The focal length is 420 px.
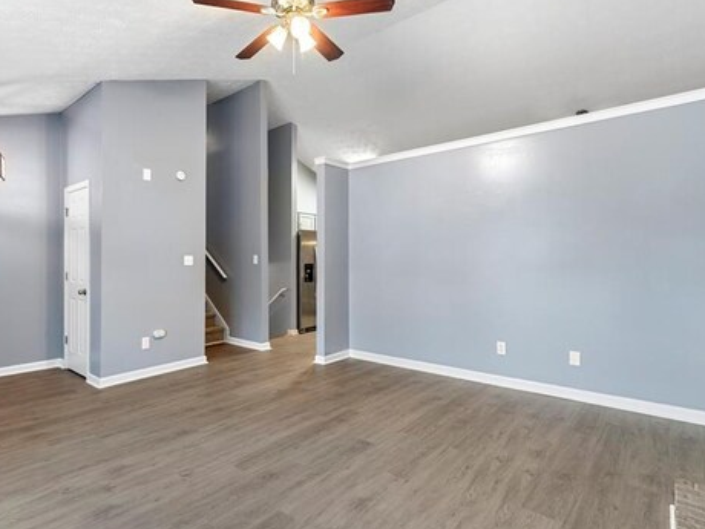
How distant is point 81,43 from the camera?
3115mm

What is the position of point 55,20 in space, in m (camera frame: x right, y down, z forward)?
(-2.06, -1.69, 2.70)

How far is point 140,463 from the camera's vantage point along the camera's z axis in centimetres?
251

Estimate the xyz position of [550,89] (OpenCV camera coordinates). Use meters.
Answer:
(2.39, -2.15, 5.55)

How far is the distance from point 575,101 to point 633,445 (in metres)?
4.29

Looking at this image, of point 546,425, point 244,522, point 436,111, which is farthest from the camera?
point 436,111

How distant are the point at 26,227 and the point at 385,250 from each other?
414 centimetres

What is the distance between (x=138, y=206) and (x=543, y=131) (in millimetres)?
4071

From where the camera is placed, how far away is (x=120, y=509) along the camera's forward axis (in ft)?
6.67

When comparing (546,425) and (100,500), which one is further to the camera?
(546,425)

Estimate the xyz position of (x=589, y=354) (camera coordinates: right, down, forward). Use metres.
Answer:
(2.01, 0.78, 3.96)

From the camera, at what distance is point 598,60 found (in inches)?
197

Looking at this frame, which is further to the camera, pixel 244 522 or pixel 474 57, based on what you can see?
pixel 474 57

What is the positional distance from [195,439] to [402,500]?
1.49 m

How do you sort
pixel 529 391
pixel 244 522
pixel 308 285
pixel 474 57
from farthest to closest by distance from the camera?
pixel 308 285 > pixel 474 57 > pixel 529 391 > pixel 244 522

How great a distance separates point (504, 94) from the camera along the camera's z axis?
5.75 metres

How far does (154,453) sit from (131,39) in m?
3.19

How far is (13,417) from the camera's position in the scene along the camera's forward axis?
10.2 ft

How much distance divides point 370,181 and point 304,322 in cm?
321

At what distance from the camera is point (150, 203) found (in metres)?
4.40

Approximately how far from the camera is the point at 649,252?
3.72 metres

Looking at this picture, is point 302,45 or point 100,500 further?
point 302,45

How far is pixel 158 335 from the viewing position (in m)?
4.45
